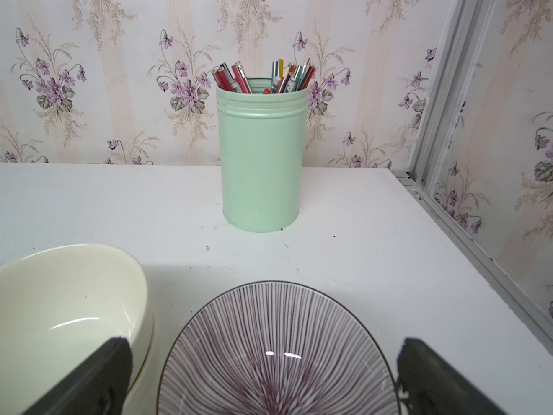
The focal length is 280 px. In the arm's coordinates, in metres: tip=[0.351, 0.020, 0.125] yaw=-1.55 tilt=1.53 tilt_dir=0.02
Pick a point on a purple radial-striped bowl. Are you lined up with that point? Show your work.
Purple radial-striped bowl: pixel (276, 371)
Spot straight below the gripper: below the image
Error right in the image: about 0.011 m
Error up in the image: about 0.047 m
Image right, in the arm's axes = (cos(yaw), sin(yaw)) = (cos(-1.55), sin(-1.55)) = (0.021, -1.000)
Image up, in the arm's axes = (-sin(yaw), cos(yaw)) = (1.000, 0.021)
Move = error right * image right + error up * image up = 0.011 * (0.021, -1.000) + 0.047 * (1.000, 0.021) = (0.047, -0.010) m
New position = tip + move = (0.351, 0.020) + (0.047, -0.010) = (0.398, 0.010) m
Distance to move = sqrt(0.047^2 + (-0.010)^2) = 0.048 m
Lined up (within 0.02 m)? 0.048 >= 0.02, so no
